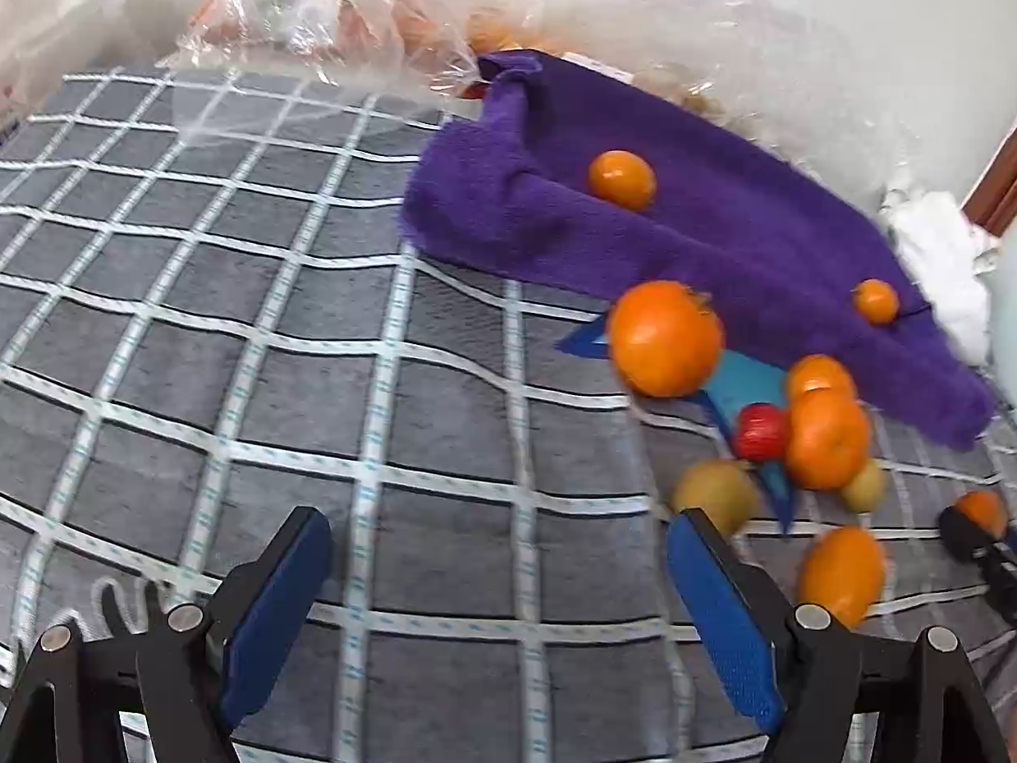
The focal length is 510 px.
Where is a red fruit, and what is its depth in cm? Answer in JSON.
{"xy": [762, 426], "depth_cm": 16.7}
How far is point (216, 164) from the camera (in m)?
0.19
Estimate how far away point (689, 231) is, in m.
0.26
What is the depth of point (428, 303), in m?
0.17
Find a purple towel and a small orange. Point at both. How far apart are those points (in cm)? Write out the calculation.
Purple towel: pixel (497, 196), depth ≈ 16.9 cm
Small orange: pixel (666, 337), depth ≈ 16.1 cm
Offset across the image ≈ 7.5 cm
Depth offset = 16.9 − 16.1 = 0.8 cm
Distance = √(offset across the image² + depth offset²) = √(7.5² + 0.8²) = 7.5 cm
